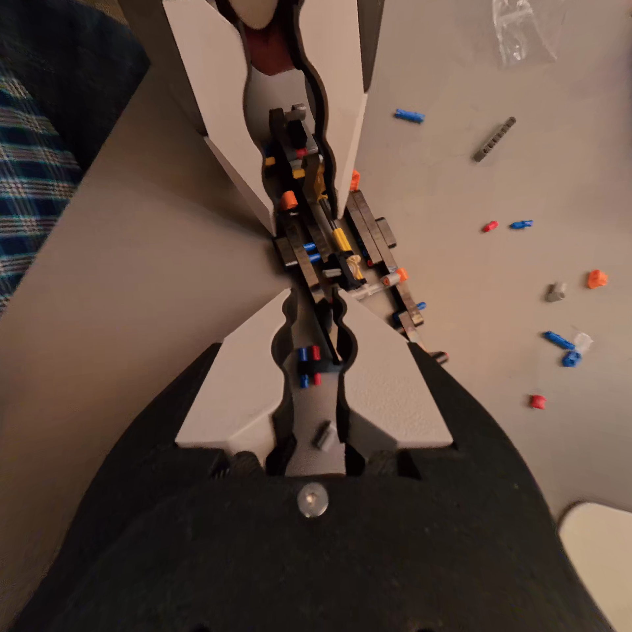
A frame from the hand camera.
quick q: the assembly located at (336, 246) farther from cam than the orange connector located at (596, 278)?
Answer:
no
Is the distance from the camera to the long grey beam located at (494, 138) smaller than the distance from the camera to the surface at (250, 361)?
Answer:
no
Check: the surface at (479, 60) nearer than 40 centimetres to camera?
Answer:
yes
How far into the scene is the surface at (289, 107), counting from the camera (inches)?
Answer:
Depth: 7.7 inches.
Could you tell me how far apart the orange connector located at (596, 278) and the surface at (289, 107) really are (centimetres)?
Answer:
Estimated: 27.8 centimetres.
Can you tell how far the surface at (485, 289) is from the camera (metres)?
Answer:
The depth is 0.200 metres.
